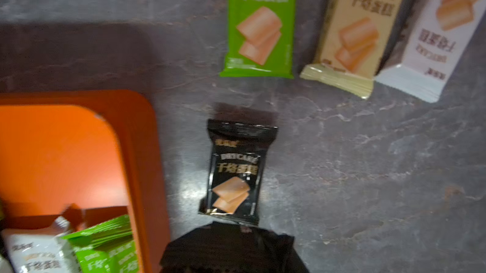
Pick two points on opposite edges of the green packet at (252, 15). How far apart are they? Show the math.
Actual size ≈ 4.3 cm
Edge pixels: (228, 14), (294, 18)
Size in the image = √((294 - 228)² + (18 - 14)²) = 66 px
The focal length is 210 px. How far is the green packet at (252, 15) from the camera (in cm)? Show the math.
Distance = focal length × actual size / size in the image = 210 × 4.3 / 66 = 13.7 cm
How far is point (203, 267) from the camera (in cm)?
7.3
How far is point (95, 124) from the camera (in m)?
0.158
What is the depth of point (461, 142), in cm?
18.3
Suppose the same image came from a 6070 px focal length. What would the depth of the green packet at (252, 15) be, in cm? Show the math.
Distance = focal length × actual size / size in the image = 6070 × 4.3 / 66 = 395.5 cm
